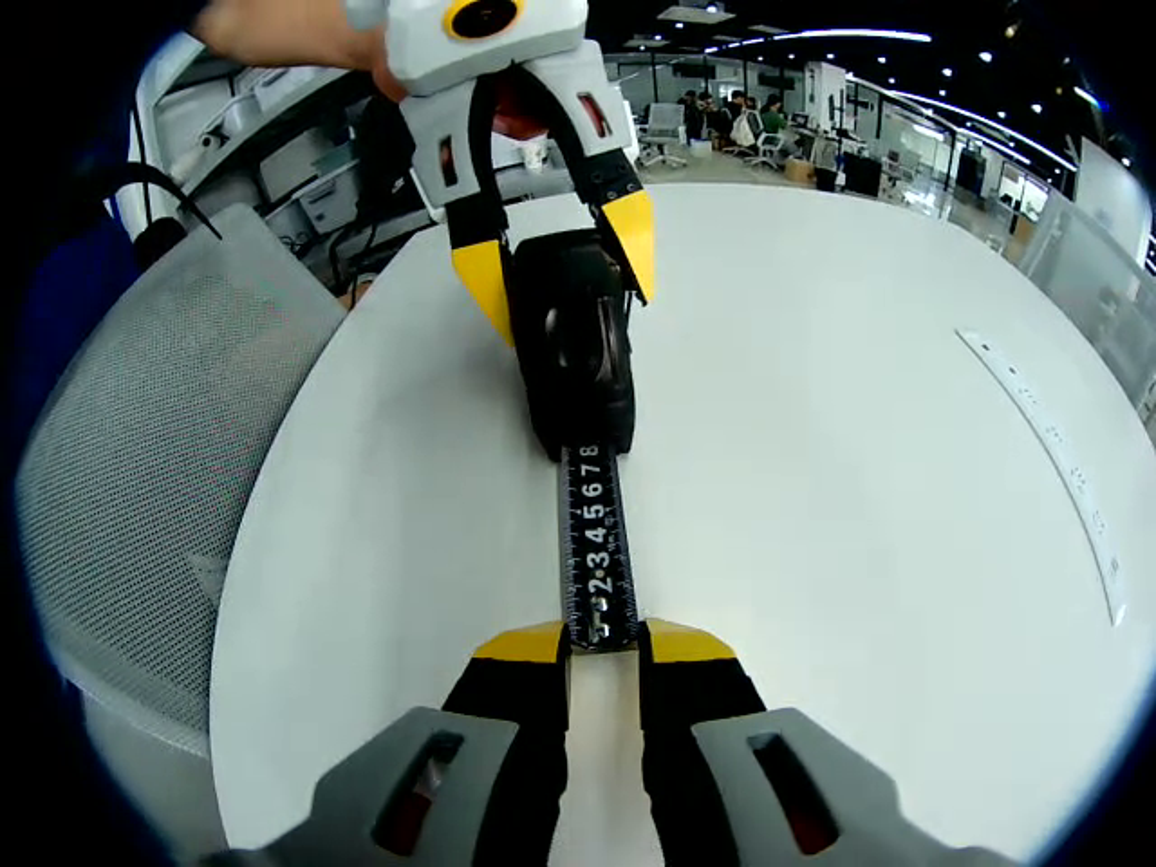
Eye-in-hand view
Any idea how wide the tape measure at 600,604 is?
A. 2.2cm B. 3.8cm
A

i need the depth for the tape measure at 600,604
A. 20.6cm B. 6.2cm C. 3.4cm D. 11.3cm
D

